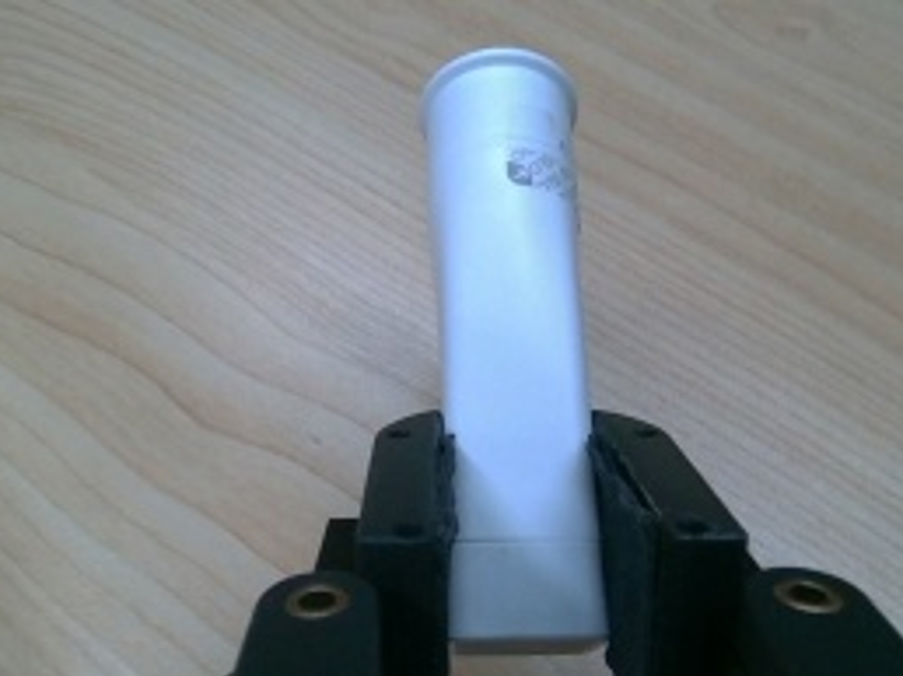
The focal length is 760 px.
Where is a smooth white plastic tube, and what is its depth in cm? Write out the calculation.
Pixel: (498, 96)
Endpoints: (497, 50), (530, 648)
Size in pixels = √((530 - 497)² + (648 - 50)²) = 599 px
True size ≈ 7.0 cm
Depth = focal length · true size / size in pixels = 760 · 7.0 / 599 = 8.9 cm
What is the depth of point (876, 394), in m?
0.161
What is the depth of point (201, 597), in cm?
14.1
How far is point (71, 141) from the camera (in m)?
0.193
